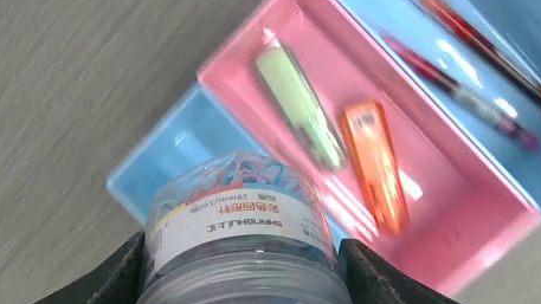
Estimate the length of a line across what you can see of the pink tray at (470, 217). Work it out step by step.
Physical size ~ 16.9 cm
Opposite edges: (247, 20), (485, 267)
Size in the image = sqrt((485 - 247)**2 + (267 - 20)**2) = 343 px
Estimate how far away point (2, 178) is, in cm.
32.4
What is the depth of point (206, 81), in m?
0.23
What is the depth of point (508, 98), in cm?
28.2
